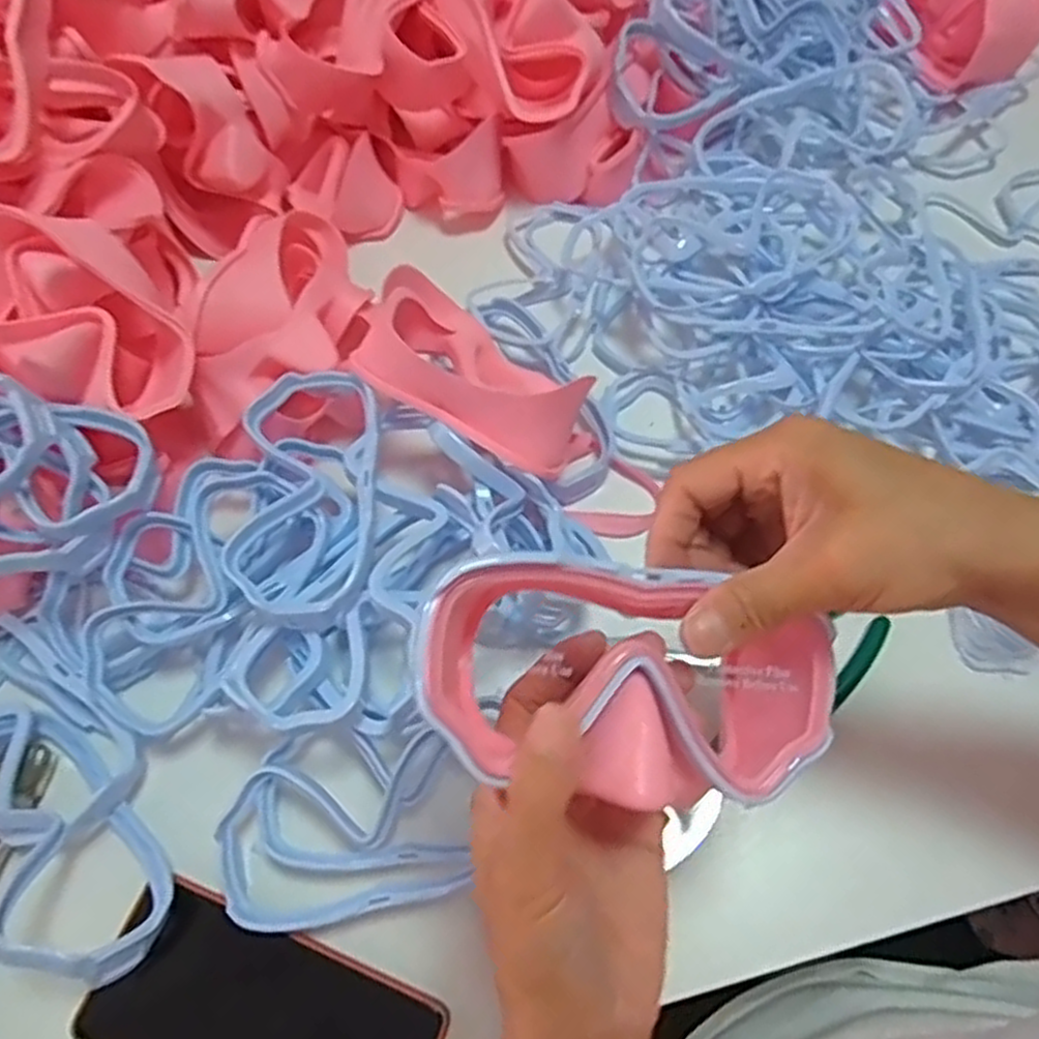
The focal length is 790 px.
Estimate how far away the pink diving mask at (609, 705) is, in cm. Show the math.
Opposite edges: (413, 661), (832, 708)
Actual size ≈ 14.7 cm
Size in pixels = √((832 - 413)² + (708 - 661)²) = 422 px
Distance = focal length × actual size / size in pixels = 790 × 14.7 / 422 = 27.5 cm
